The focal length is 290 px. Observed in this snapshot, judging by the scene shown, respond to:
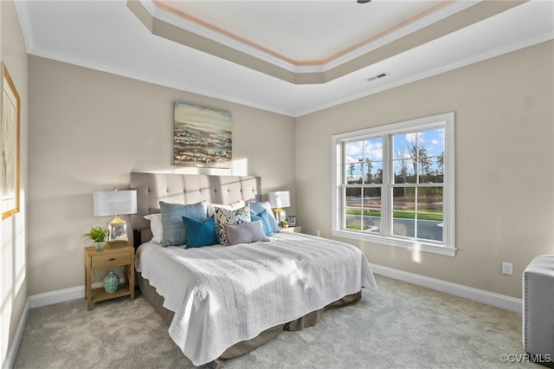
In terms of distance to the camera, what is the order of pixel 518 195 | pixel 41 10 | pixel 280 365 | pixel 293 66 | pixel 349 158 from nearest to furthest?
pixel 280 365 → pixel 41 10 → pixel 518 195 → pixel 293 66 → pixel 349 158

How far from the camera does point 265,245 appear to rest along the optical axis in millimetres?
3004

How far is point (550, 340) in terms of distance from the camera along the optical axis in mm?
1947

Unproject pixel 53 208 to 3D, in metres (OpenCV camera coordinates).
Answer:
(-2.33, 0.25, 2.97)

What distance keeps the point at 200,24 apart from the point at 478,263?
12.7 ft

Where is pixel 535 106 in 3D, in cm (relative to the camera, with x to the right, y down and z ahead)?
(247, -75, 273)

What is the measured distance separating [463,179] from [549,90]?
1081mm

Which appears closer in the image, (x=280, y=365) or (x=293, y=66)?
(x=280, y=365)

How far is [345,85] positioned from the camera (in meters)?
3.87

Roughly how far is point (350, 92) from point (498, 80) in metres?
1.73

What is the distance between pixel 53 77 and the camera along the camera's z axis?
298 centimetres

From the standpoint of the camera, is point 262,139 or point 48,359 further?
point 262,139

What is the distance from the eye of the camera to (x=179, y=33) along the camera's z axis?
279 cm

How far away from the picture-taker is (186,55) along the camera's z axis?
3.03 m

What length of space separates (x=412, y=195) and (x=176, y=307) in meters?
3.11

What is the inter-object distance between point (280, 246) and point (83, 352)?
5.94 ft

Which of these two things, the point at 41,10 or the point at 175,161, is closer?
the point at 41,10

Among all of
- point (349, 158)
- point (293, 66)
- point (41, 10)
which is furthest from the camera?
point (349, 158)

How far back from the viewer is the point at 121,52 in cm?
298

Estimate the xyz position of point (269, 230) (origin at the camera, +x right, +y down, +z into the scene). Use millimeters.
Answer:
(-93, 583, 3590)

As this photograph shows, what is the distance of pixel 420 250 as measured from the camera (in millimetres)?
3562

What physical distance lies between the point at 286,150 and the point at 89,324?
3681 millimetres

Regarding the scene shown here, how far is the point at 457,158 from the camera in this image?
10.7ft
